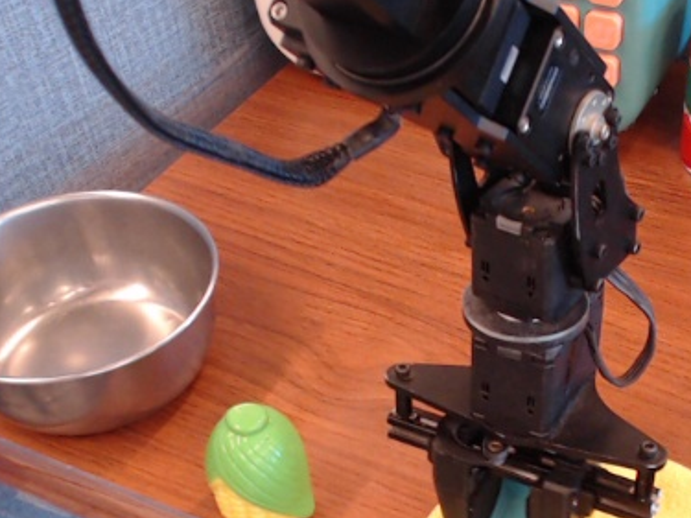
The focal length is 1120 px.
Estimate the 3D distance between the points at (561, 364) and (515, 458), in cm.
4.8
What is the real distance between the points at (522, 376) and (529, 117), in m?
0.104
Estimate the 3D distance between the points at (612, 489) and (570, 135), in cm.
13.3
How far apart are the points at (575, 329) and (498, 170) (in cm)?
5.5
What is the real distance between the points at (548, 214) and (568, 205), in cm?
0.8
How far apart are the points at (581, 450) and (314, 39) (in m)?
0.168
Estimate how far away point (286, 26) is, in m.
0.253
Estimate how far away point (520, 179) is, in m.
0.341
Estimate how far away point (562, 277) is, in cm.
33.1
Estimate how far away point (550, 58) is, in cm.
27.0
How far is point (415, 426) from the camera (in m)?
0.398
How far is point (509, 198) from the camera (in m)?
0.332
